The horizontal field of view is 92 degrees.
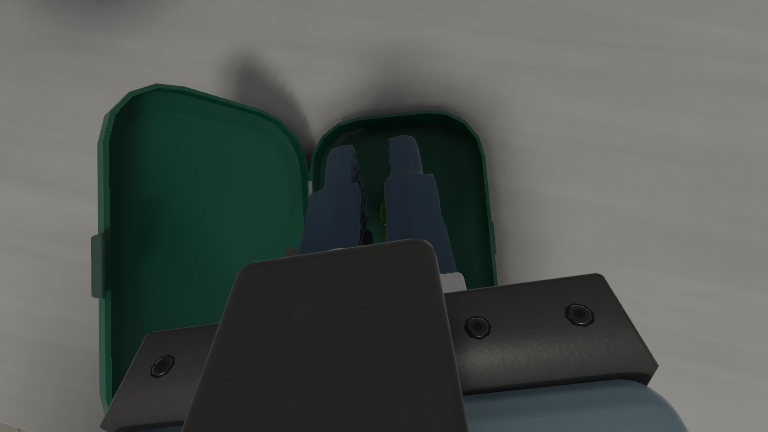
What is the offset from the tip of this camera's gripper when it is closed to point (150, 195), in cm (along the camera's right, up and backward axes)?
(-9.4, -1.1, 0.2)

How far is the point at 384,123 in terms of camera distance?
0.738 ft

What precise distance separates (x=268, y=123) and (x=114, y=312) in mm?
114

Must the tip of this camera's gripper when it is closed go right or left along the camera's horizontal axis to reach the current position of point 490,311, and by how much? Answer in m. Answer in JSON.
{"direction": "right", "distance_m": 0.023}

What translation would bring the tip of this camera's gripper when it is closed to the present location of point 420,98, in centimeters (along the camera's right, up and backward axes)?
(2.5, 5.3, -7.5)

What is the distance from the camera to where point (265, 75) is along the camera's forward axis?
0.799 feet

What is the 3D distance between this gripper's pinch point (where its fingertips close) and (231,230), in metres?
0.081

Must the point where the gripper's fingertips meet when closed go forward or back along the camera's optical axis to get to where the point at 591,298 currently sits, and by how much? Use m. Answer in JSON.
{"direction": "back", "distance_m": 0.089}

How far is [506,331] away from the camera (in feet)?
0.216

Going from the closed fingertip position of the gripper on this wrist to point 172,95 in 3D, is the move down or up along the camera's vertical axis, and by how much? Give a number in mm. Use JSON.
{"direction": "up", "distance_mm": 33}

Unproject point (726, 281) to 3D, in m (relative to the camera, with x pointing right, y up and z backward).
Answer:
(0.189, -0.036, -0.206)

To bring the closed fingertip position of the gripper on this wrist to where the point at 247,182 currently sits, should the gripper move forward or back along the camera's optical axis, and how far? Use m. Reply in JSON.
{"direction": "forward", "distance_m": 0.036}

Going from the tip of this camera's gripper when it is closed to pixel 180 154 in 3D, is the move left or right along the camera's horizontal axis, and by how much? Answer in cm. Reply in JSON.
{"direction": "left", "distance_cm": 8.8}

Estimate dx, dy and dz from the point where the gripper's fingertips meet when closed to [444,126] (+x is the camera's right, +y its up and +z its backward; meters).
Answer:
(0.039, 0.034, -0.069)

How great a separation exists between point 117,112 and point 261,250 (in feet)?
0.285

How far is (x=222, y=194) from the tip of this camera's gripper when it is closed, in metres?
0.079

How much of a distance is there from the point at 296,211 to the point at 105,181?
95mm

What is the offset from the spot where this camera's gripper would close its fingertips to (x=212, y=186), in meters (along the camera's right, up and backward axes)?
(-0.078, -0.006, -0.020)

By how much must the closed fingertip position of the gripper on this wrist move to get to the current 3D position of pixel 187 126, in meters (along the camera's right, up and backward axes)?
(-0.087, 0.021, -0.014)

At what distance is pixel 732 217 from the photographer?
0.208m
